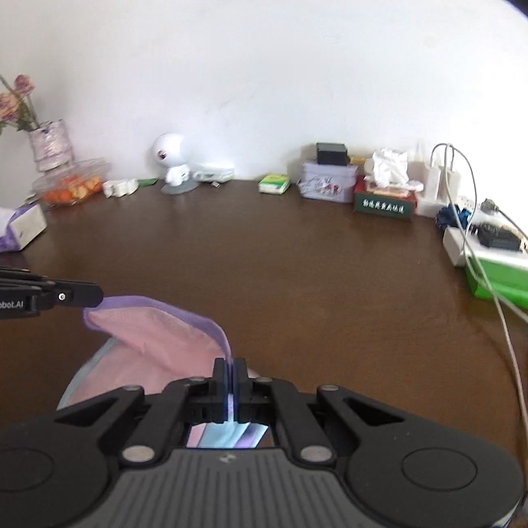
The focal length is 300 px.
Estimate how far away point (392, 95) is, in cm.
39.7
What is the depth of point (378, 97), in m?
0.414
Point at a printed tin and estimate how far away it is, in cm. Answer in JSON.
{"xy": [329, 183], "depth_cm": 49.6}
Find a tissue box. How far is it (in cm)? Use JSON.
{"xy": [386, 203], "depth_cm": 43.4}
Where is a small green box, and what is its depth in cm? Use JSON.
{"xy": [274, 183], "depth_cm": 56.0}
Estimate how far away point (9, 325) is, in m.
0.353
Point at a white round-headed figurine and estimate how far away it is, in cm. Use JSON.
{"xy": [173, 163], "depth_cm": 60.0}
